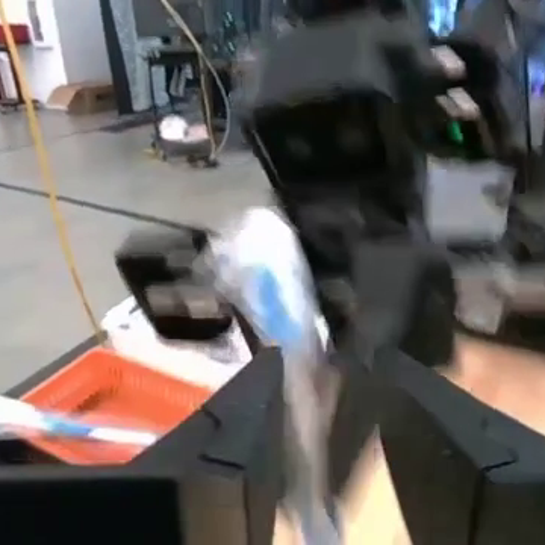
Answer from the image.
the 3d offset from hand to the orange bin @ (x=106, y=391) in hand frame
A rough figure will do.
Should be 18 cm left, 21 cm down and 32 cm forward.
